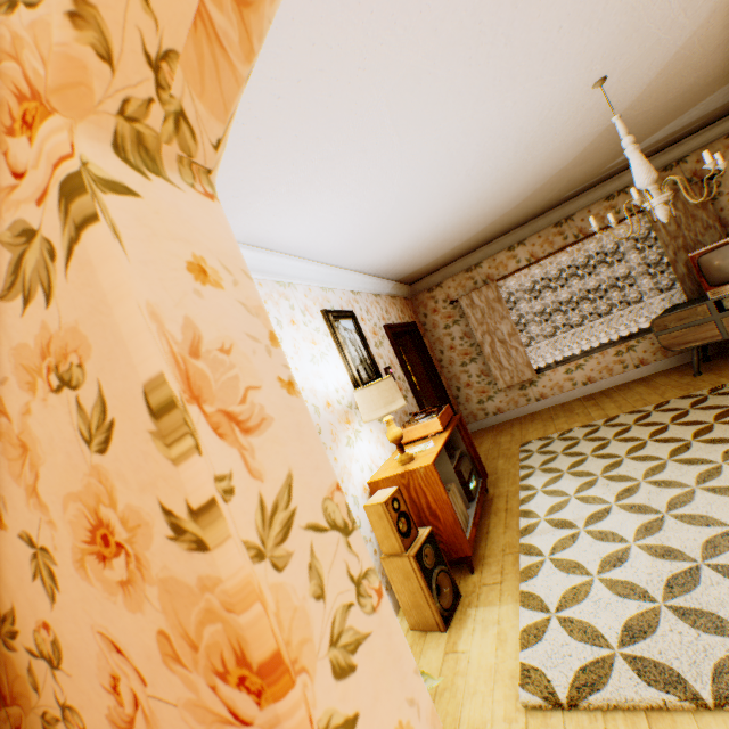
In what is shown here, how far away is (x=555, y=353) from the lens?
41.2 meters

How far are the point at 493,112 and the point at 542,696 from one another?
3.55m

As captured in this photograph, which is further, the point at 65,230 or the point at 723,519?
the point at 723,519

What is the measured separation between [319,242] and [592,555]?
11.1ft

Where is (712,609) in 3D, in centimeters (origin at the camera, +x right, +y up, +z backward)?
(177, -125, -185)

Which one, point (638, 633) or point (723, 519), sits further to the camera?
point (723, 519)

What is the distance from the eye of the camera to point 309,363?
10.7ft

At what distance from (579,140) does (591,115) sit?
0.48m

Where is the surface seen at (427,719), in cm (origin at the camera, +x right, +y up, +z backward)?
(11, -64, -66)

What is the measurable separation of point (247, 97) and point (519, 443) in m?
5.36

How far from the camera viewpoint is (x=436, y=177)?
3230 mm

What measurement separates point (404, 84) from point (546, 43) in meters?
0.94

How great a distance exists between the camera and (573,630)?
2070 mm

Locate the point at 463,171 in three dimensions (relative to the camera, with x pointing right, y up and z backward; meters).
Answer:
(0.90, 1.77, -3.34)

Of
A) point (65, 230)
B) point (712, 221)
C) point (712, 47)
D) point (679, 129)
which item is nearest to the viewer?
point (65, 230)

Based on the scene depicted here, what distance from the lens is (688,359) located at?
583cm

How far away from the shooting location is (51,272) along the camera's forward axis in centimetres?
53

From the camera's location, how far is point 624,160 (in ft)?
17.1

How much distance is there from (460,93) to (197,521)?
273 centimetres

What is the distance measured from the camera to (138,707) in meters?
0.59

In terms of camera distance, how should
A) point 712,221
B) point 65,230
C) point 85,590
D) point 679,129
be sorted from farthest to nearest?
point 712,221, point 679,129, point 85,590, point 65,230

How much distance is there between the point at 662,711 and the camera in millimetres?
1565

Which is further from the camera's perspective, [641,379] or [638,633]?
[641,379]
